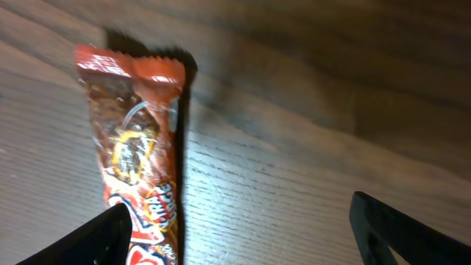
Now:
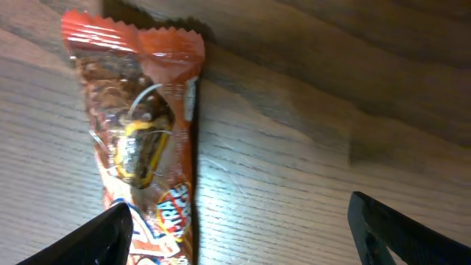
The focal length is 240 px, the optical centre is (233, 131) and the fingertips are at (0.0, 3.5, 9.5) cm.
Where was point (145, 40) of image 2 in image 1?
[137, 67]
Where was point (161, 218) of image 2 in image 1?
[149, 210]
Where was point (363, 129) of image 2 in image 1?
[319, 140]
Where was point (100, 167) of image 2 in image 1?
[100, 167]
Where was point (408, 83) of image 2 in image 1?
[355, 103]
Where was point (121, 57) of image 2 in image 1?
[118, 80]
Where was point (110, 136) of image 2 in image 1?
[108, 142]
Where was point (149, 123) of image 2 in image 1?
[139, 133]
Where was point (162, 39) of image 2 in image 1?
[151, 66]
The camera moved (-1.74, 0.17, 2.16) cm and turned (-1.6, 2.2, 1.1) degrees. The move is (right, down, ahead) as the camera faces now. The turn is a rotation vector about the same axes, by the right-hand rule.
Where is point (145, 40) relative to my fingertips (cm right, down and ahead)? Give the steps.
Same point in image 1: (137, 67)
Lens distortion: small
Without the rotation = (137, 67) rotated by (1.6, -2.2, -1.1) degrees = (124, 61)
Parallax in x = 124 - 145 = -21 px
Pixels from centre = 124 - 233 = -109 px
Depth = (focal length · move right - pixels from centre · move ahead) / parallax = (240 · (-1.74) - (-109) · 2.16) / (-21) = (-417.6 - (-235.44)) / (-21) = -182.16 / (-21) = 8.7 cm
Right of the camera = (x - centre x) · depth / focal length = (145 - 233) · 8.7 / 240 = -3.2 cm
Down from the camera = (y - centre y) · depth / focal length = (40 - 131) · 8.7 / 240 = -3.3 cm
From the fingertips = (right, down, depth) - fingertips = (-3.2, -3.3, 8.7) - (0.0, 3.5, 9.5) = (-3.2, -6.8, -0.8) cm
Between the fingers? no
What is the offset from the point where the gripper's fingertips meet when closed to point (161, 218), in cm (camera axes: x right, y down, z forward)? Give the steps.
Same point in image 1: (149, 210)
Lens distortion: small
Without the rotation = (149, 210) rotated by (1.6, -2.2, -1.1) degrees = (141, 205)
Parallax in x = 141 - 161 = -20 px
Pixels from centre = 141 - 233 = -92 px
Depth = (focal length · move right - pixels from centre · move ahead) / parallax = (240 · (-1.74) - (-92) · 2.16) / (-20) = (-417.6 - (-198.72)) / (-20) = -218.88 / (-20) = 10.9 cm
Right of the camera = (x - centre x) · depth / focal length = (161 - 233) · 10.9 / 240 = -3.3 cm
Down from the camera = (y - centre y) · depth / focal length = (218 - 131) · 10.9 / 240 = 4.0 cm
From the fingertips = (right, down, depth) - fingertips = (-3.3, 4.0, 10.9) - (0.0, 3.5, 9.5) = (-3.3, 0.5, 1.4) cm
Between the fingers? maybe
